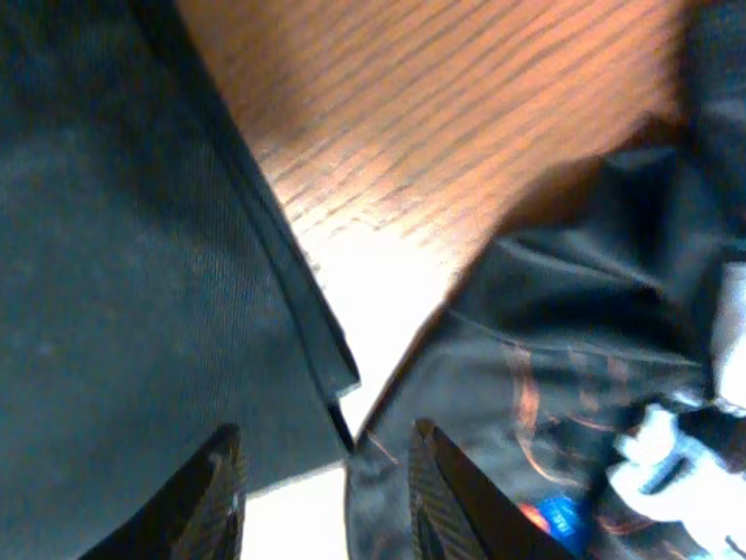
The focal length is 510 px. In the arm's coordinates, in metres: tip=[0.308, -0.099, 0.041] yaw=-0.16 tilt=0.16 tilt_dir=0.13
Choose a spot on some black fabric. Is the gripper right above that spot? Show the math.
Black fabric: pixel (81, 316)
Going straight down, the gripper lands at: (295, 329)
Error right in the image ≈ -0.057 m
Error up in the image ≈ 0.007 m
Image right, in the arm's axes = (cos(yaw), sin(yaw)) = (cos(-0.16), sin(-0.16)) = (0.987, -0.159)
Image up, in the arm's axes = (-sin(yaw), cos(yaw)) = (0.159, 0.987)
Move = error right · image right + error up · image up = -0.057 · (0.987, -0.159) + 0.007 · (0.159, 0.987) = (-0.055, 0.016) m
New position = tip + move = (0.308, -0.099) + (-0.055, 0.016) = (0.253, -0.083) m
Length of the move = √((-0.055)² + 0.016²) = 0.057 m
Lined up (within 0.02 m)? 0.057 ≥ 0.02, so no
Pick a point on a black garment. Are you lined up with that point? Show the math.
Black garment: pixel (564, 343)
Going straight down, the gripper lands at: (295, 329)
Error right in the image ≈ 0.077 m
Error up in the image ≈ -0.004 m
Image right, in the arm's axes = (cos(yaw), sin(yaw)) = (cos(-0.16), sin(-0.16)) = (0.987, -0.159)
Image up, in the arm's axes = (-sin(yaw), cos(yaw)) = (0.159, 0.987)
Move = error right · image right + error up · image up = 0.077 · (0.987, -0.159) + (-0.004) · (0.159, 0.987) = (0.075, -0.016) m
New position = tip + move = (0.308, -0.099) + (0.075, -0.016) = (0.383, -0.115) m
Length of the move = √(0.075² + (-0.016)²) = 0.077 m
Lined up (within 0.02 m)? 0.077 ≥ 0.02, so no
